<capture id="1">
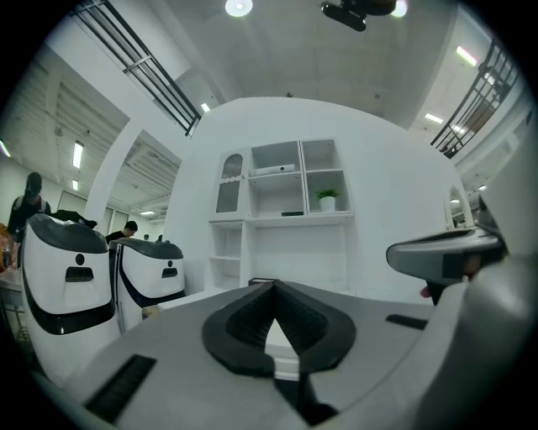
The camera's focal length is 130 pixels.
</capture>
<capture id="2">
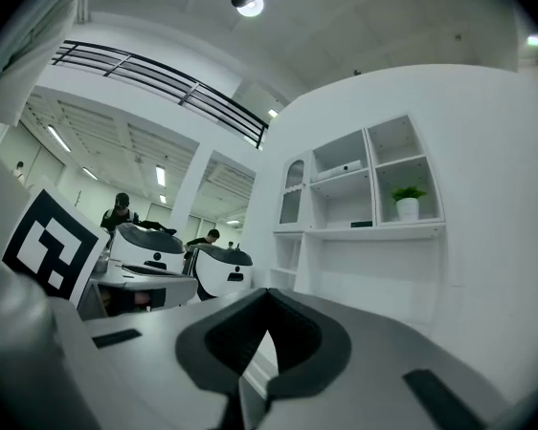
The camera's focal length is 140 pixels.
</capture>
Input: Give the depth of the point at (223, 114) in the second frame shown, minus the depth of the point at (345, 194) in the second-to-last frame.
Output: 1.59 m.
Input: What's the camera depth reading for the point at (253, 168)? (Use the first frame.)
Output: 1.02 m.
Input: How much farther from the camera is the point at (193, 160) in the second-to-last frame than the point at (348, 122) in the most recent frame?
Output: 0.46 m.
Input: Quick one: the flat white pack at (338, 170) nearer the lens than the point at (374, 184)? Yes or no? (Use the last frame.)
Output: No.
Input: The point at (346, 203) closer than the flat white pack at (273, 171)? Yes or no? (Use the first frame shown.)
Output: Yes.
